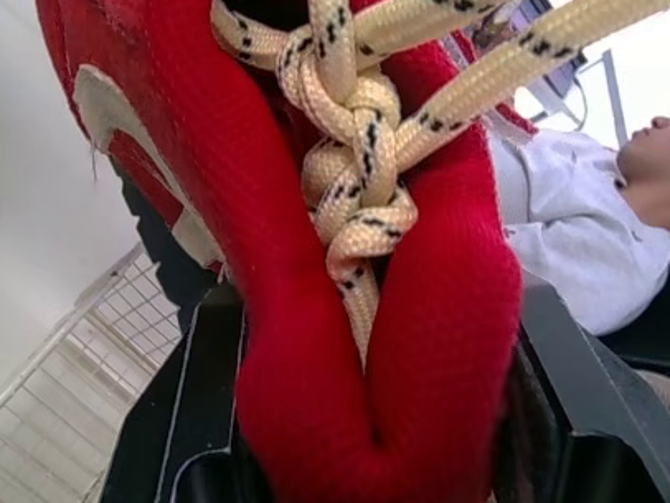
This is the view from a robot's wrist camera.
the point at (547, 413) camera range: 62 mm.
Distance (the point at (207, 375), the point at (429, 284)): 26 mm.
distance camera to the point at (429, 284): 62 mm.
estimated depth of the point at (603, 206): 903 mm.
